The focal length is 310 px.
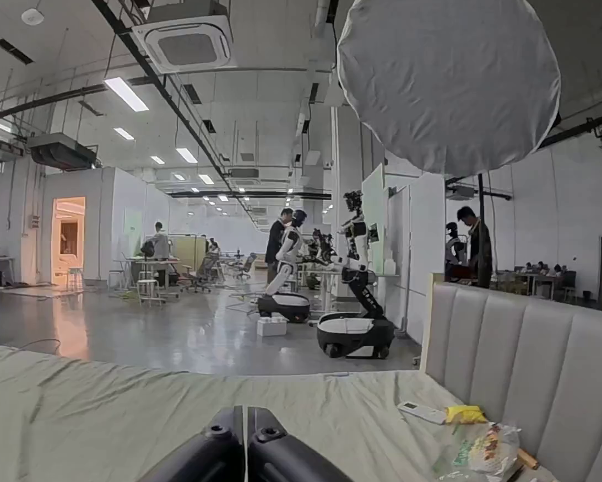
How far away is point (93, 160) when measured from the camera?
649.0cm

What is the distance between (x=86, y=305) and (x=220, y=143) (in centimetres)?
567.6

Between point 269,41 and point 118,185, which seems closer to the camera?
point 269,41

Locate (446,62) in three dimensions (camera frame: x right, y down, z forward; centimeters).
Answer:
(53.1, -62.8, 93.1)

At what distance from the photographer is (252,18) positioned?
4.863 meters

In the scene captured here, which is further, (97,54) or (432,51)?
(97,54)

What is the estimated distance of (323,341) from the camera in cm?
281.0

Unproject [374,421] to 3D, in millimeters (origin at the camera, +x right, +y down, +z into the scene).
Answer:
(213, 469, 734)

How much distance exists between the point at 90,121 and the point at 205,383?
8316 millimetres

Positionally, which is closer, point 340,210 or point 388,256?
point 388,256

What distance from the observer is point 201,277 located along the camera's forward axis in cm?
660.5

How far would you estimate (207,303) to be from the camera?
211.67 inches

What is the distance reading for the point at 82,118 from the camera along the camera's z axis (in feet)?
20.400

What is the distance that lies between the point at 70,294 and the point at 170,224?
2954mm

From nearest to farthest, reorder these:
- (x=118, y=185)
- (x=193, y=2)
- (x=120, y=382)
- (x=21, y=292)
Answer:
(x=120, y=382) < (x=193, y=2) < (x=21, y=292) < (x=118, y=185)

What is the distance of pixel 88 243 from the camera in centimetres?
624.3

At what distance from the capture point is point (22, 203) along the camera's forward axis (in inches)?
210.91

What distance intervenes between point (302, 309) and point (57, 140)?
6169mm

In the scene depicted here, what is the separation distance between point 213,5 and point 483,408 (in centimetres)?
383.3

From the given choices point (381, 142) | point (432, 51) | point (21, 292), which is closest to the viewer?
point (432, 51)

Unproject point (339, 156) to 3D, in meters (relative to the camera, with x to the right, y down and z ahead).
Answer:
(0.817, -1.723, 6.313)

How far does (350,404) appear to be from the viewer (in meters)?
0.838

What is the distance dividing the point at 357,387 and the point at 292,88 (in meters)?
7.411
